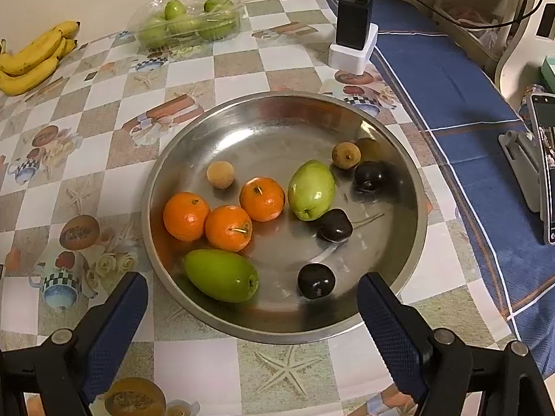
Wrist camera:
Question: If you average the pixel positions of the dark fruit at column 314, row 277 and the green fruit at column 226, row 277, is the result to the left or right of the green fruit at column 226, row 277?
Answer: Right.

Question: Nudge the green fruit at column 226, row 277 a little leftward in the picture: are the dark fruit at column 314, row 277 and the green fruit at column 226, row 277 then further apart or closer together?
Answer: Further apart.

